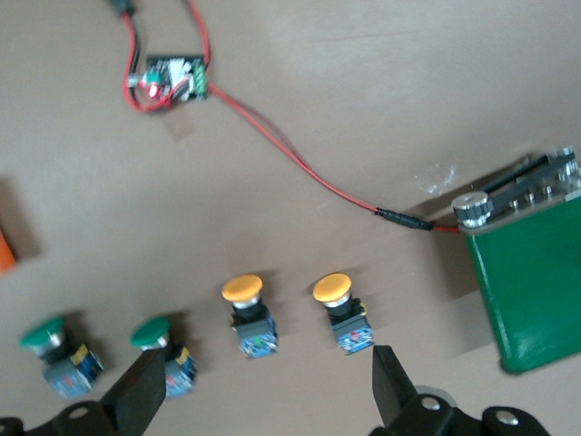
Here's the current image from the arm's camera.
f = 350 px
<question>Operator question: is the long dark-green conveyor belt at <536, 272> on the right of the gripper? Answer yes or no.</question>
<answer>Yes</answer>
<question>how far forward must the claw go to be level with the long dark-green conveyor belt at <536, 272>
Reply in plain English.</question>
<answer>The remaining forward travel before the fingers are even with the long dark-green conveyor belt at <536, 272> is 13.2 cm.</answer>
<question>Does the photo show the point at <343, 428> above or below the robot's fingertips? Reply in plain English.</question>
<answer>The point at <343, 428> appears below the robot's fingertips in the photo.</answer>
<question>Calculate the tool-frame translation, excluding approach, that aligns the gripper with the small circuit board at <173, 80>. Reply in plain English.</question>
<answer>The sideways and vertical offset from the gripper's axis to the small circuit board at <173, 80> is 9.0 cm to the left and 16.9 cm up.</answer>
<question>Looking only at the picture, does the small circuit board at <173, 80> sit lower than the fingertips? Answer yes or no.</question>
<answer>No.</answer>
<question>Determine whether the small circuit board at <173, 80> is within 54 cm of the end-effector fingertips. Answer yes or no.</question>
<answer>Yes</answer>
